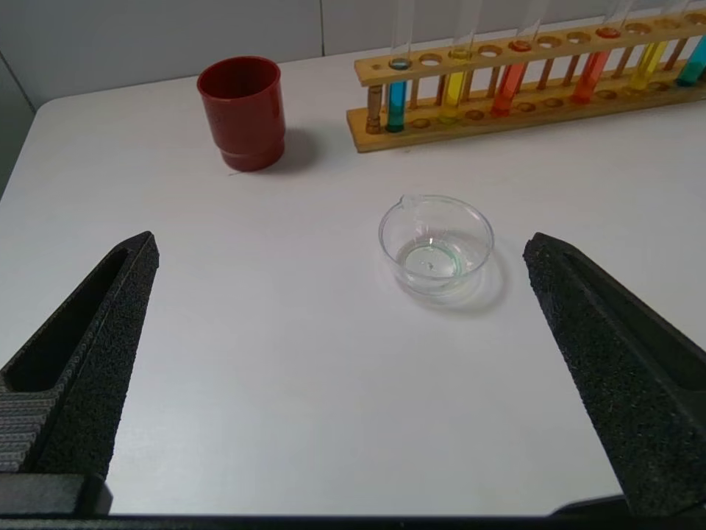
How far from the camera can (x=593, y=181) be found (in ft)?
1.57

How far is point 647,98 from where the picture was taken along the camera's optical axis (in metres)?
0.54

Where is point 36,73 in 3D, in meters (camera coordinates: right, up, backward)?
(-0.415, 0.252, -0.576)

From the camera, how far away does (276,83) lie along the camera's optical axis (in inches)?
17.22

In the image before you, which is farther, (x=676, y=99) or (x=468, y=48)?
(x=676, y=99)

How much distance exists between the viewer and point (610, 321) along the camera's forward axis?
0.10 meters

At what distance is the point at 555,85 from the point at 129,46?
520mm

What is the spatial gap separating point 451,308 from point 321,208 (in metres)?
0.16

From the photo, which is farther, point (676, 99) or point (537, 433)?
point (676, 99)

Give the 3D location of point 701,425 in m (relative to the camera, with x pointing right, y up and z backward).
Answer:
(0.051, -0.024, -0.075)

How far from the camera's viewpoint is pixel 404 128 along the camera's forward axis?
51.6 centimetres

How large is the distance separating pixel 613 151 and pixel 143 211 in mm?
479

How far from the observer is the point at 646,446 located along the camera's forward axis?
3.38 inches

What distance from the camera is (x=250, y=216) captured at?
1.488 feet

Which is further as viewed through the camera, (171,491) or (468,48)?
(468,48)

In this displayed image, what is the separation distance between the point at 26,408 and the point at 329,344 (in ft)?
1.00

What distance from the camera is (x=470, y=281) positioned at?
406 millimetres

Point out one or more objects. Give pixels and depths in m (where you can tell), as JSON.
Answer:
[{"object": "clear glass beaker", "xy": [435, 277]}, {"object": "dark red cup", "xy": [243, 111], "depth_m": 0.433}]
